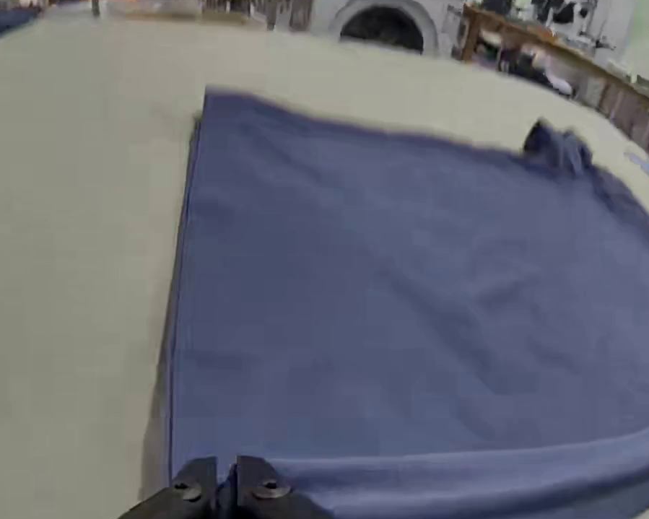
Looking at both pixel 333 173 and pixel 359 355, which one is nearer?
pixel 359 355

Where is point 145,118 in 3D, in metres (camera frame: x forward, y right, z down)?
(0.365, -0.171, -0.143)

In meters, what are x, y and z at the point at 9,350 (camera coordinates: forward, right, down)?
(0.153, -0.149, 0.044)

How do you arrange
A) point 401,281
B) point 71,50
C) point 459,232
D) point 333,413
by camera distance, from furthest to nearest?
point 71,50 → point 459,232 → point 401,281 → point 333,413

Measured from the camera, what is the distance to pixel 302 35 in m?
0.891

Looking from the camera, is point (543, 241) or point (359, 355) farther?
point (543, 241)

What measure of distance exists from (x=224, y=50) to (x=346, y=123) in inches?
13.93

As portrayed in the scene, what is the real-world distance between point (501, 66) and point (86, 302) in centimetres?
570.1

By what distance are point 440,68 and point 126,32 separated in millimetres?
701

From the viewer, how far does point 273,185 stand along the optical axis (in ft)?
1.036

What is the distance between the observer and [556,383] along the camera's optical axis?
0.246m

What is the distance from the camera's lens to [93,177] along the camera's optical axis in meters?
0.272

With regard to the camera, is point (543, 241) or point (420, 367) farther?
point (543, 241)

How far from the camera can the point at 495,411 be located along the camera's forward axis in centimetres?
21.8

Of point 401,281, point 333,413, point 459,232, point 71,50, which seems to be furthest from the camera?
point 71,50

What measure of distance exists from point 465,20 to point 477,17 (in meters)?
0.060

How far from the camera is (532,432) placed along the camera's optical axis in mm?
199

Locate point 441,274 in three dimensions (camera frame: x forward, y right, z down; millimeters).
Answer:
(295, 85, 10)

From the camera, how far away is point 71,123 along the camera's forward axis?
326 mm

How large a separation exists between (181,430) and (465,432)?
0.476 ft

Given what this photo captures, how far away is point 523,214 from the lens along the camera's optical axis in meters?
0.406

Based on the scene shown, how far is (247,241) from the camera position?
26.1 centimetres

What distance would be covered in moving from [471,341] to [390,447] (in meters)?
0.101
